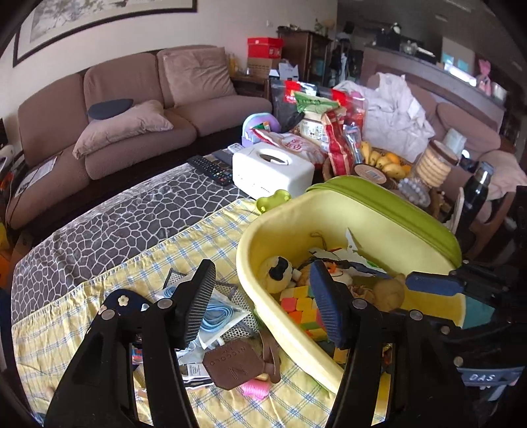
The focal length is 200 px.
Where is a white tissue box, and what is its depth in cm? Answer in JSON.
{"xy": [273, 169], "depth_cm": 40.0}
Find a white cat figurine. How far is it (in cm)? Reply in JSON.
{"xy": [277, 275], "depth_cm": 22.6}
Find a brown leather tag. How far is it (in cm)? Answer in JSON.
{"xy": [231, 364], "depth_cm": 19.5}
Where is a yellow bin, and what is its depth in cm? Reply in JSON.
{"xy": [250, 280], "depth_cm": 16.0}
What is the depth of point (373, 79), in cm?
112.2
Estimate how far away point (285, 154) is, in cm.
45.2
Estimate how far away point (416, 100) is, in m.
0.94
